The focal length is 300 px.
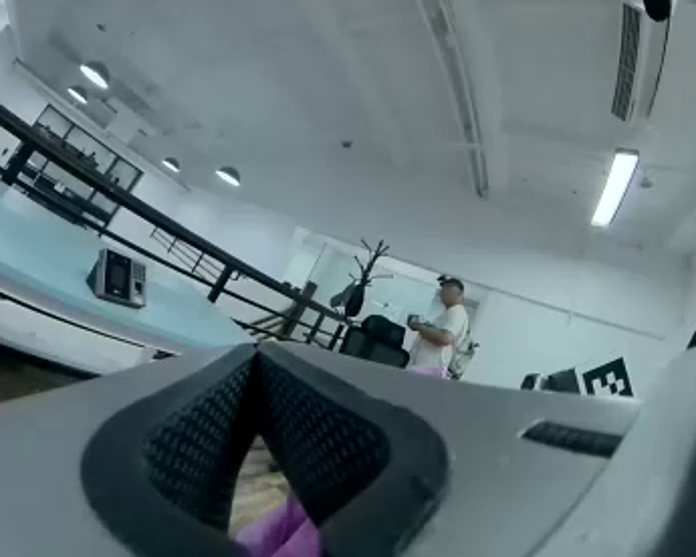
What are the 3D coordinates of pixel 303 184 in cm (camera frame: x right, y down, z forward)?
(-76.2, -167.0, 528.6)

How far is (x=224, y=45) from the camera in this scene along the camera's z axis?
2.90m

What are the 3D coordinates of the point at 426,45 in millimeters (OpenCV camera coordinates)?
(907, -2167, 2458)

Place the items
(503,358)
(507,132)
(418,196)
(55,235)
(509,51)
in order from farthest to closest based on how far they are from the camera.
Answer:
(418,196)
(503,358)
(507,132)
(509,51)
(55,235)

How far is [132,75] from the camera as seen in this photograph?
142.98 inches

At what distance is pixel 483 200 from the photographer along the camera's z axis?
4454 millimetres

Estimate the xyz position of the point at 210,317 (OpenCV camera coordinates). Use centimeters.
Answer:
(-55.4, 18.6, 121.0)

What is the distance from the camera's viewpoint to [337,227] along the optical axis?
16.353 feet

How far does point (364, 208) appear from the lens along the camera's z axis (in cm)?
492.3

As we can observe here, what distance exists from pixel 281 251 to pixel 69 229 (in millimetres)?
4409

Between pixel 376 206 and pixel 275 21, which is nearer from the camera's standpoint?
pixel 275 21

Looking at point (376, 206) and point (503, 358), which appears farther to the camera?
point (376, 206)

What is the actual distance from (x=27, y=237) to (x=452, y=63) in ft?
10.66

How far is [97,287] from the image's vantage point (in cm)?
58.8

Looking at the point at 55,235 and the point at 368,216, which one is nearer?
the point at 55,235

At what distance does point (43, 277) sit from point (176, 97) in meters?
5.30

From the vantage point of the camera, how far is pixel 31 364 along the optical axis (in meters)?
1.01

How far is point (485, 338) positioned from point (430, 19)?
375.4cm

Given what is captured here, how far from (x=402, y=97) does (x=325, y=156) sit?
6.514ft

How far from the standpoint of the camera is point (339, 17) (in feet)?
7.66

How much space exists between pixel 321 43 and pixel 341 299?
8.923ft

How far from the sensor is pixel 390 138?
4045 millimetres

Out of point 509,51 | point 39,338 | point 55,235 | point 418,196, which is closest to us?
point 55,235
